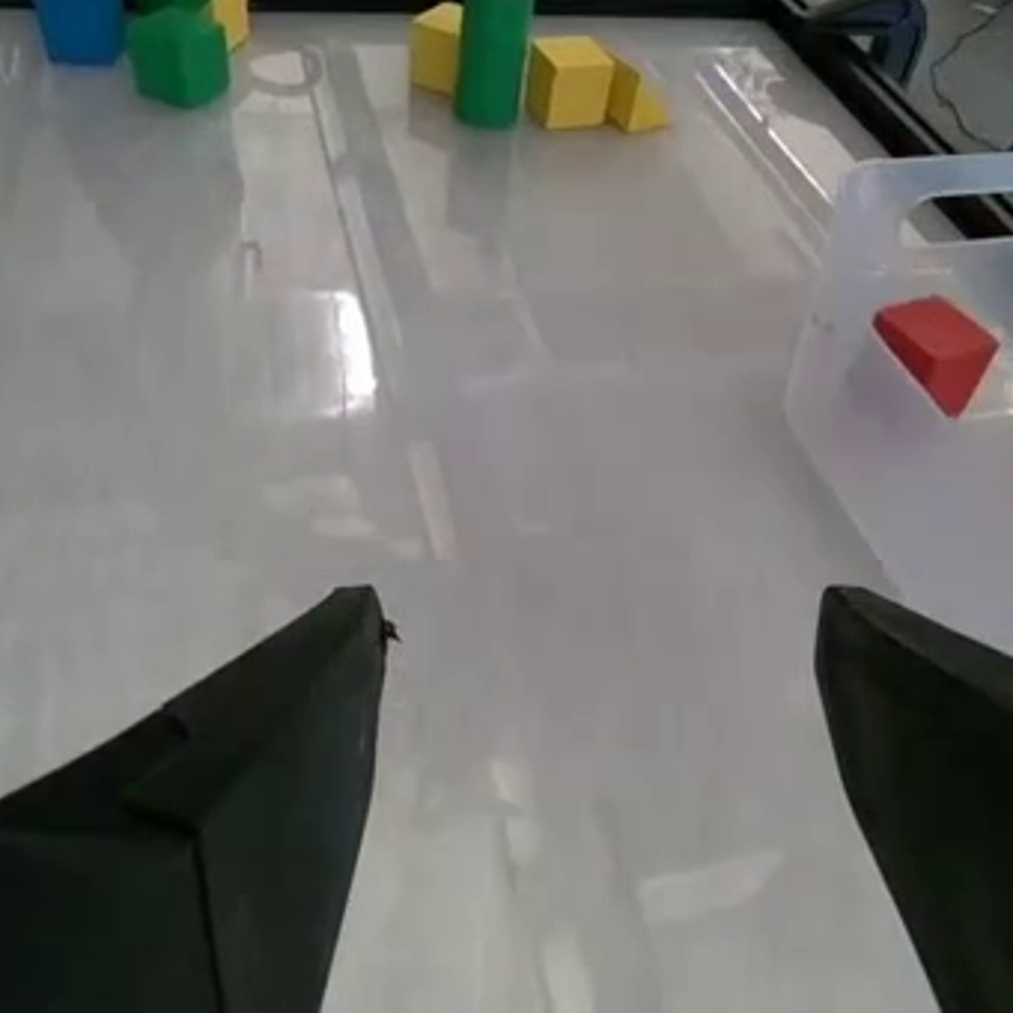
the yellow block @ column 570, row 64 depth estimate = 17.5 inches
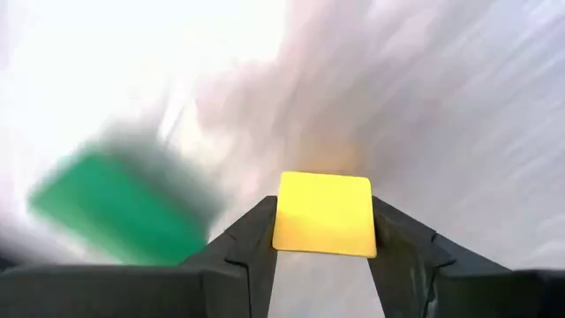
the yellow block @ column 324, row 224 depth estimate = 3.4 inches
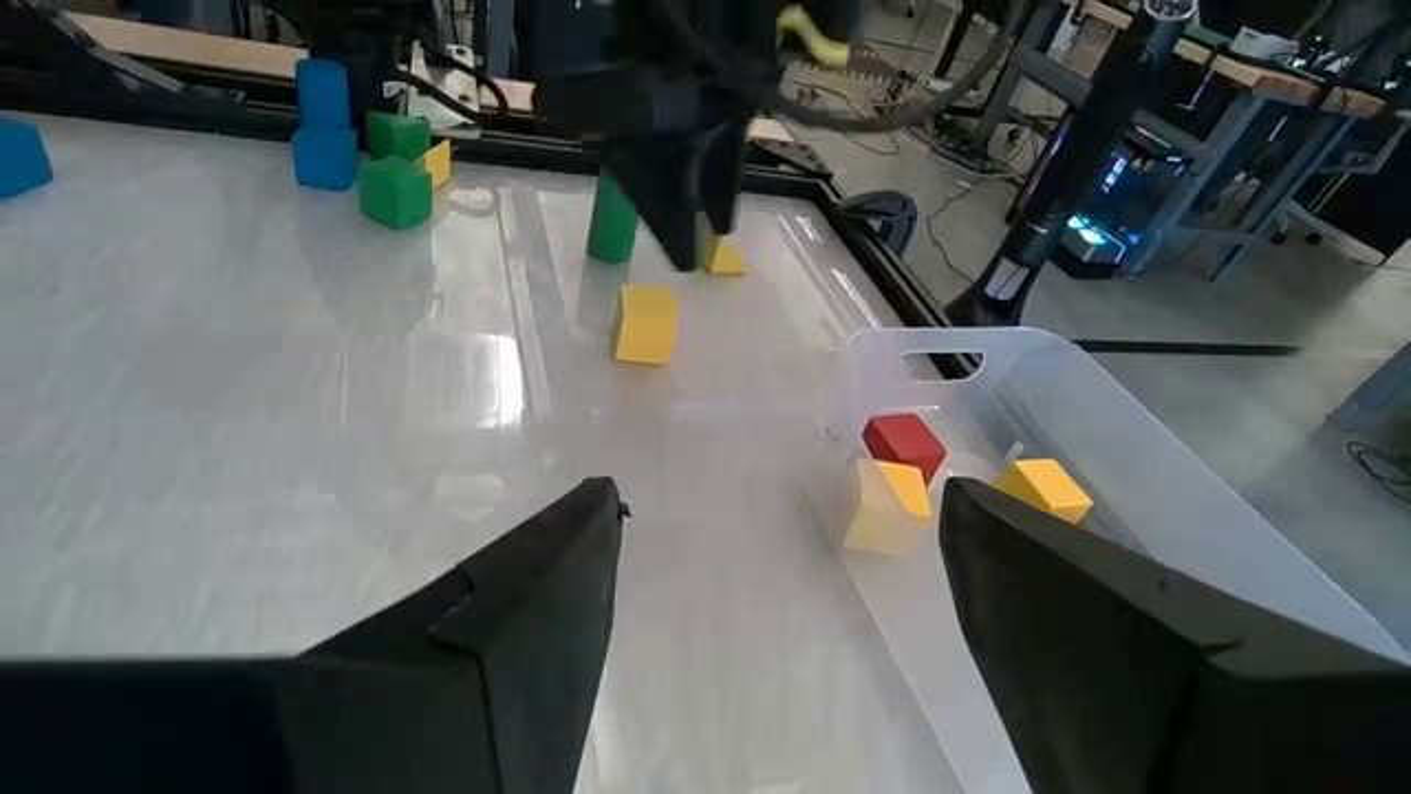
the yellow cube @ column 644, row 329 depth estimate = 15.3 inches
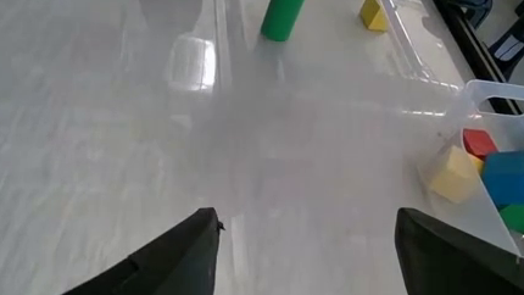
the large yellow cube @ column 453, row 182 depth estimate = 12.5 inches
